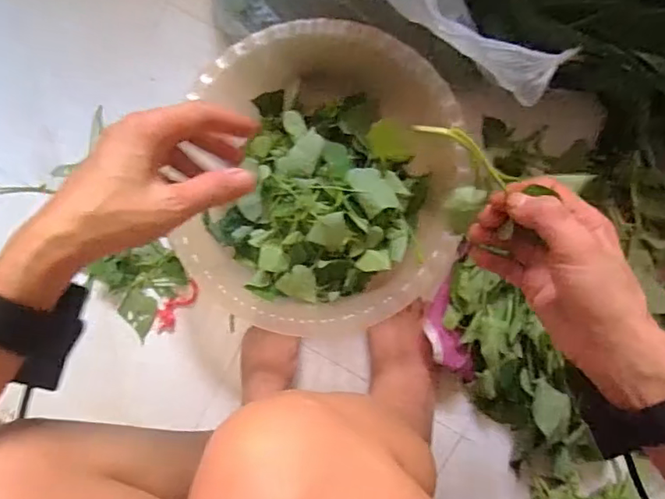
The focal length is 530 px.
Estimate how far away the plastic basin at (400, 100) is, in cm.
60.3
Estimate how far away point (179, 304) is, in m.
0.688
